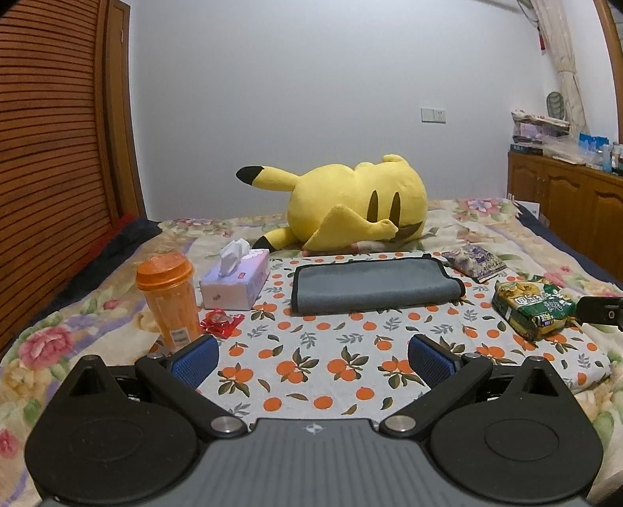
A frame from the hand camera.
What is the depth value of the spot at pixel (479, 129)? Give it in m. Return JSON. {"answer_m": 1.654}
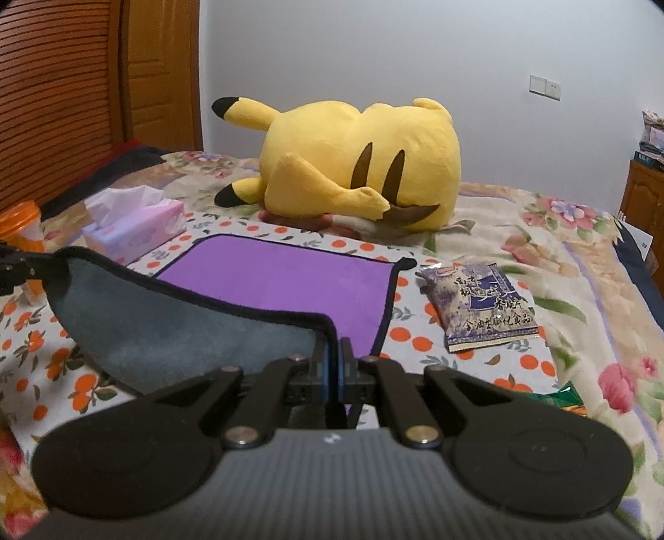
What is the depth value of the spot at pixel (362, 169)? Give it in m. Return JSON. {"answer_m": 0.505}
